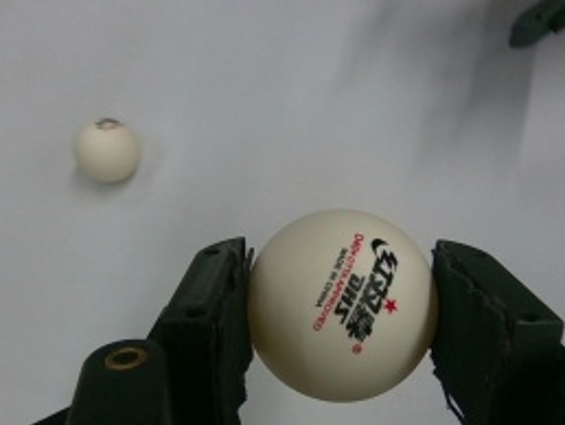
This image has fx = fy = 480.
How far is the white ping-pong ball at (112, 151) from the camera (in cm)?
28.4
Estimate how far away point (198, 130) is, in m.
0.331
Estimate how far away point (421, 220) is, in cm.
30.3
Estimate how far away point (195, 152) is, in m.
0.325
